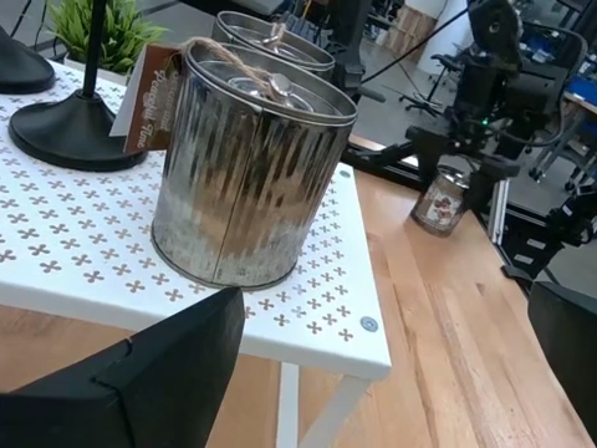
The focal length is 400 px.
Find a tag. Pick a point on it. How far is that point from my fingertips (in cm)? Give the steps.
Where the fingertips would meet: at (384, 299), depth: about 11.0 cm
Tag: at (146, 117), depth: about 17.6 cm
Ahead = object depth - fingertip depth = 17.6 - 11.0 = 6.6 cm
Right of the fingertips: about -9.8 cm
Down from the fingertips: about -6.8 cm
Straight-line distance = sqrt(ahead^2 + right^2 + down^2) = sqrt(6.6^2 + (-9.8)^2 + (-6.8)^2) = 13.6 cm
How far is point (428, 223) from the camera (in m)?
0.64
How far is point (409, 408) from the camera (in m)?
0.35
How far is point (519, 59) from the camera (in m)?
0.53
